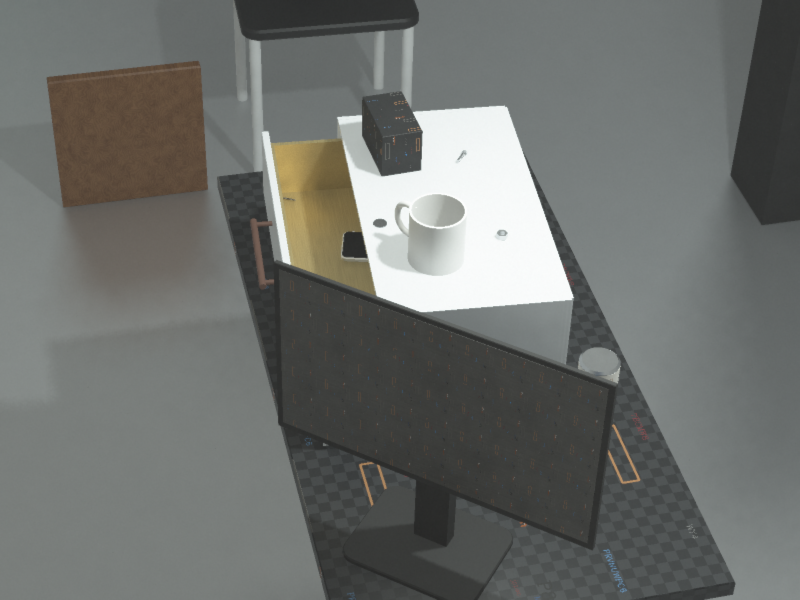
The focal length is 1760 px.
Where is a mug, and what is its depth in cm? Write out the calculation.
Location: (435, 233)
Edge pixels: (430, 193), (430, 275)
Span in the image = 275 - 193 = 82 px
Real span: about 12.6 cm
Distance = focal length * real span / span in the image = 1760 * 12.6 / 82 = 270.4 cm
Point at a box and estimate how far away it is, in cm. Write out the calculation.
Location: (392, 133)
Edge pixels: (386, 93), (398, 173)
Span in the image = sqrt((398 - 386)^2 + (173 - 93)^2) = 81 px
Real span: about 14.0 cm
Distance = focal length * real span / span in the image = 1760 * 14.0 / 81 = 304.2 cm
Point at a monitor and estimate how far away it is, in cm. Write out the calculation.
Location: (440, 430)
Edge pixels: (278, 401), (598, 517)
Span in the image = sqrt((598 - 278)^2 + (517 - 401)^2) = 340 px
Real span: about 50.8 cm
Distance = focal length * real span / span in the image = 1760 * 50.8 / 340 = 263.0 cm
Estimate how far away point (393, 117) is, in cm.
285.2
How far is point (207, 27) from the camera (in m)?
5.10
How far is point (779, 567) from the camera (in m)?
3.59
